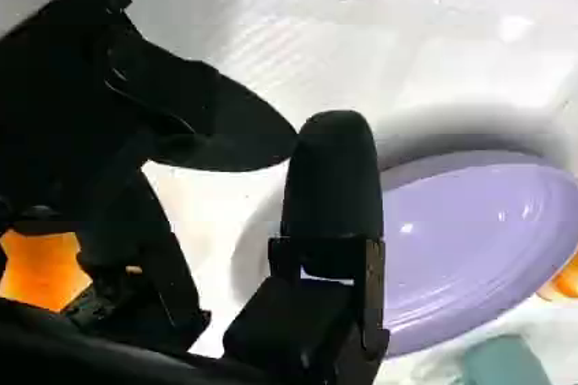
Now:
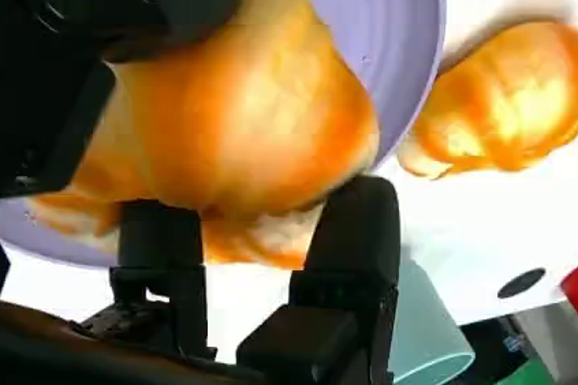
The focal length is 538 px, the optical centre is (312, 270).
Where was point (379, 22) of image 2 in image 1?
[539, 218]
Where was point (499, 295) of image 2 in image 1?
out of view
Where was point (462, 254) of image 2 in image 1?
[566, 338]
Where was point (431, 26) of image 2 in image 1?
out of view
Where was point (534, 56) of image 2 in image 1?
out of view
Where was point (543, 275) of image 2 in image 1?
out of view
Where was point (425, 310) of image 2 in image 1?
out of view
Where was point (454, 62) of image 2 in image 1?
out of view
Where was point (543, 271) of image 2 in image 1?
out of view
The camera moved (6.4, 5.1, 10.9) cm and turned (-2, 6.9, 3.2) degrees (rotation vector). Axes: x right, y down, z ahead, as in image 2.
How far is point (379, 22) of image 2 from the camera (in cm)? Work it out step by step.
Same point in image 1: (539, 218)
Lens distortion: small
Corrected for the turn = (539, 218) rotated by (2, -6.9, -3.2) degrees = (463, 191)
Disparity in y = 191 − 22 = 169 px
Pixels from centre = 191 − 270 = -79 px
Depth = (focal length × move down − pixels from centre × move ahead) ÷ disparity = (538 × 5.1 − (-79) × 10.9) ÷ 169 = (2743.8 − (-861.1)) ÷ 169 = 3604.9 ÷ 169 = 21.3 cm
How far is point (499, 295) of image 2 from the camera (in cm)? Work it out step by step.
Same point in image 1: out of view, so can't triangulate
Depth by eye ≈ 58.1 cm
